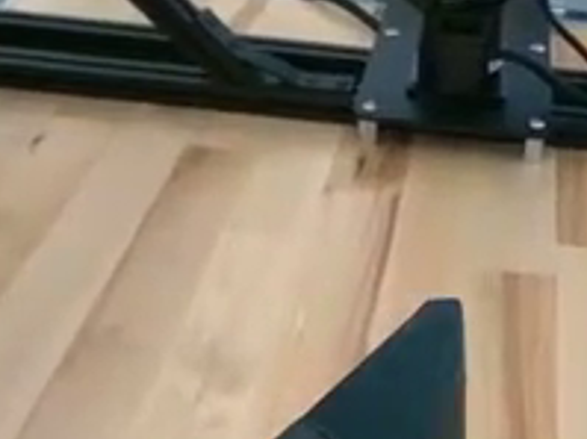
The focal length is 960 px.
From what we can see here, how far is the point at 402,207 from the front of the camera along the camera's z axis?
0.552 m

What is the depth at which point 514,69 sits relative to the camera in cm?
62.7

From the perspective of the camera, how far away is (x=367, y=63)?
636 millimetres

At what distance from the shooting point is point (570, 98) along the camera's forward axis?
618mm

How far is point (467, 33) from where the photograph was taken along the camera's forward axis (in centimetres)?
58.4

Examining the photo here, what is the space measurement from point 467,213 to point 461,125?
0.220ft

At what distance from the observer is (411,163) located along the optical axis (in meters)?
0.587

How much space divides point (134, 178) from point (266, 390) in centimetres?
18.7

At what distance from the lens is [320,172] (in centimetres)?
58.4

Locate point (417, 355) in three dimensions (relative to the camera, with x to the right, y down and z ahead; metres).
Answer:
(0.012, 0.012, 0.087)

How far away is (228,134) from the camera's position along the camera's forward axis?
618 mm

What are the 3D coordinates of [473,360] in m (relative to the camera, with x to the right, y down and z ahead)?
(0.088, 0.068, 0.456)

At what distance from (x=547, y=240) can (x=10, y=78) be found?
1.207 ft

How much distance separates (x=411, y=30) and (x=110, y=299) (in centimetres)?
29.4

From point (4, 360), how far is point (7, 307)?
0.121ft

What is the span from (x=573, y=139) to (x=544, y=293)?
5.84 inches

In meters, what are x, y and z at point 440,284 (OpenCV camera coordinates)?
(0.079, 0.034, 0.501)

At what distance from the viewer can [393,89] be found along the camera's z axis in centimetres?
61.1
